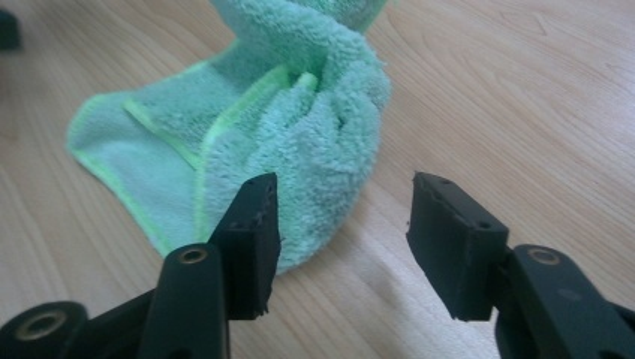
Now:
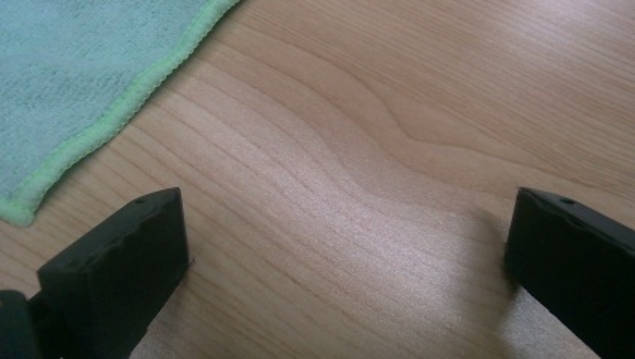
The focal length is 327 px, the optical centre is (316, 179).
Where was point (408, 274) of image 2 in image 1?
out of view
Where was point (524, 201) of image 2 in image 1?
on the gripper
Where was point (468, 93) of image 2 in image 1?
out of view
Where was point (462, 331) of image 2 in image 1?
out of view
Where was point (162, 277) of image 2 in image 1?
on the gripper
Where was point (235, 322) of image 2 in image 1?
out of view
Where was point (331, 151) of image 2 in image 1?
out of view
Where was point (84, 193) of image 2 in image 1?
out of view
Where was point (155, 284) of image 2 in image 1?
on the gripper
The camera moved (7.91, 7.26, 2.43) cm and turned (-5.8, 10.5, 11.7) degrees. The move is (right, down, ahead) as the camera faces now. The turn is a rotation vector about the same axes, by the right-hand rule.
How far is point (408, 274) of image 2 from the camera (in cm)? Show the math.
In image 1: out of view, so can't triangulate
Estimated depth ≈ 9.7 cm
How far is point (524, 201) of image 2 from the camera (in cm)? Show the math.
In image 1: it moves with the camera, so can't triangulate
Estimated depth ≈ 7.8 cm
